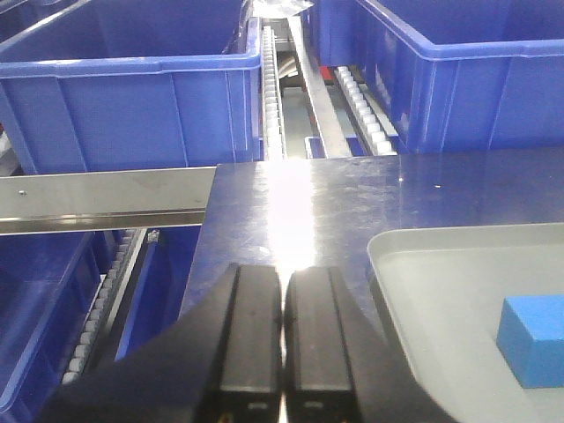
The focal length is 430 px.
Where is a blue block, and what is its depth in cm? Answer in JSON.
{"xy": [531, 325], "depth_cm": 21.6}
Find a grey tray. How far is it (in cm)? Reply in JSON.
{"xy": [445, 279], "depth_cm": 34.2}
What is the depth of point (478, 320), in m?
0.30
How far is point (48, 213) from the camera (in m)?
0.63
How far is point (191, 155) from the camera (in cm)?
59.4
